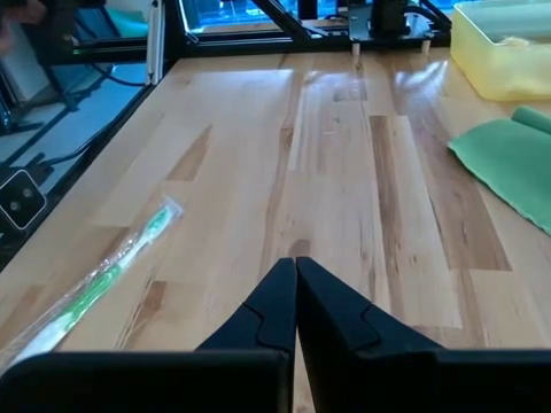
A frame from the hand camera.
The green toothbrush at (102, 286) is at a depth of 280 mm.
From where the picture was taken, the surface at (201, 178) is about 381 mm away.
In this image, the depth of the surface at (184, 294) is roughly 273 mm.
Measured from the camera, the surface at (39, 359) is 34 mm away.
